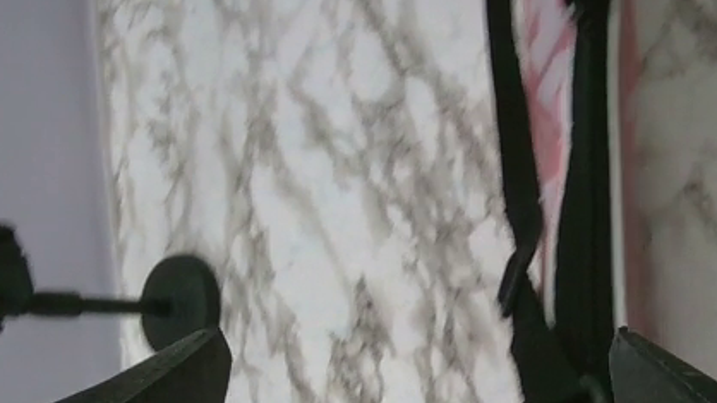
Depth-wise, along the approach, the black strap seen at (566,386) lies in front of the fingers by 1.8 cm.
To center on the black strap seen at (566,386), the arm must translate right.
